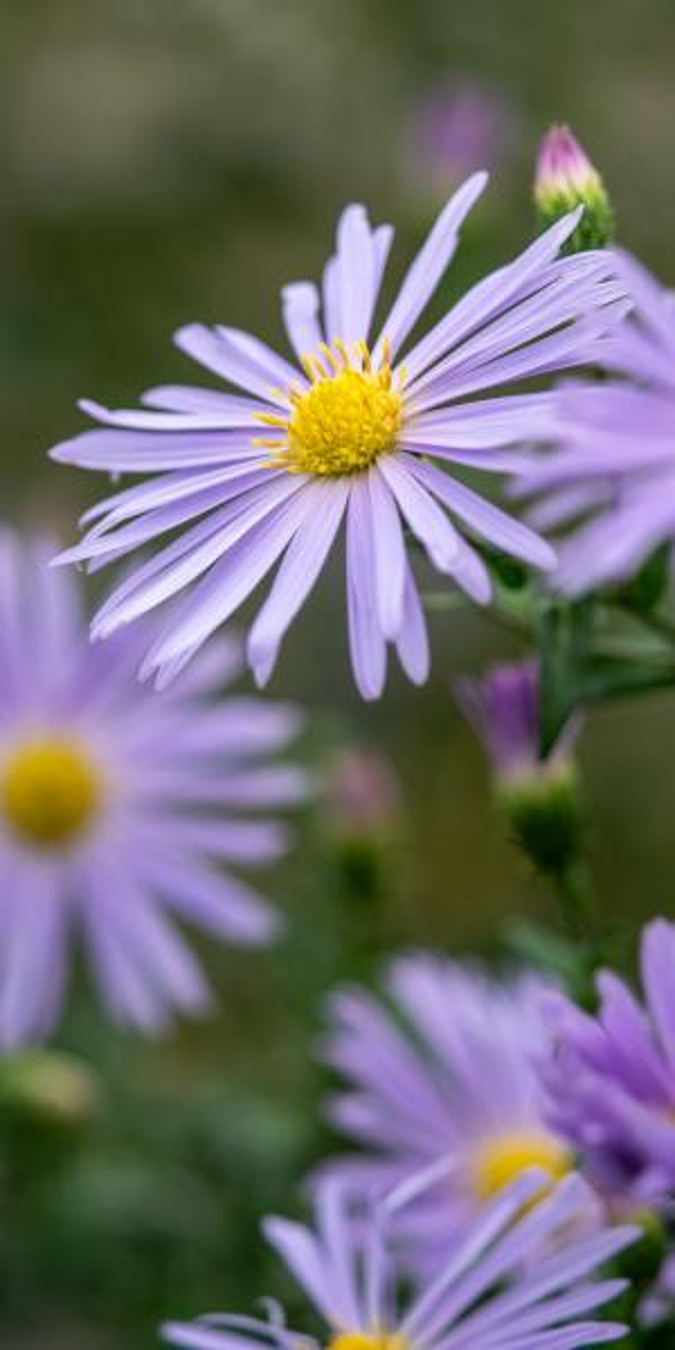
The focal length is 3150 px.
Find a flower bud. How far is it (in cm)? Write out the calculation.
Position in the image: (523, 763)
Opposite edges: (493, 667), (563, 869)
Span in the image = √((563 − 493)² + (869 − 667)²) = 214 px
Actual span ≈ 1.6 cm
Distance = focal length × actual span ÷ span in the image = 3150 × 1.6 ÷ 214 = 23.6 cm
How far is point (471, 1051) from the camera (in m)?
0.271
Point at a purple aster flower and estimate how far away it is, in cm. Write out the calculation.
Position in the image: (345, 448)
Opposite edges: (93, 628), (610, 259)
Span in the image = √((610 − 93)² + (628 − 259)²) = 635 px
Actual span ≈ 4.1 cm
Distance = focal length × actual span ÷ span in the image = 3150 × 4.1 ÷ 635 = 20.3 cm
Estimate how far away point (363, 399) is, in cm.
21.1
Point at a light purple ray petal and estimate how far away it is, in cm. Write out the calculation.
Position in the image: (363, 599)
Opposite edges: (356, 480), (370, 698)
Span in the image = √((370 − 356)² + (698 − 480)²) = 218 px
Actual span ≈ 1.3 cm
Distance = focal length × actual span ÷ span in the image = 3150 × 1.3 ÷ 218 = 18.8 cm
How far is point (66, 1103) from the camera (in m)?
0.310
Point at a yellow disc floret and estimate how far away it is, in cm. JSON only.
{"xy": [338, 415], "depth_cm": 20.9}
